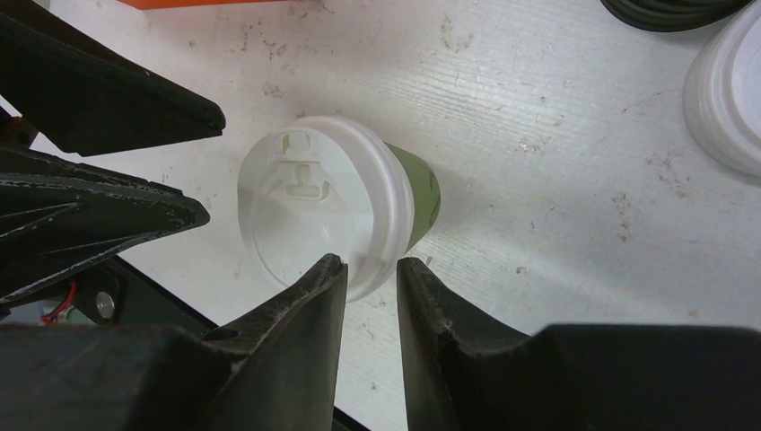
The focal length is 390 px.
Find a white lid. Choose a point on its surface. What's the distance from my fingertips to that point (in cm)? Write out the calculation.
Where the fingertips would meet: at (369, 262), depth ≈ 14.9 cm
White lid: at (323, 183), depth ≈ 16.4 cm
Ahead = object depth - fingertip depth = 16.4 - 14.9 = 1.5 cm
Right of the fingertips ≈ -2.0 cm
Down from the fingertips ≈ -3.1 cm
Straight-line distance = √(ahead² + right² + down²) = √(1.5² + (-2.0)² + (-3.1)²) = 4.0 cm
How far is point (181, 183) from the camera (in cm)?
37.4
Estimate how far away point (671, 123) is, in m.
0.216
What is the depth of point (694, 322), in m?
0.222
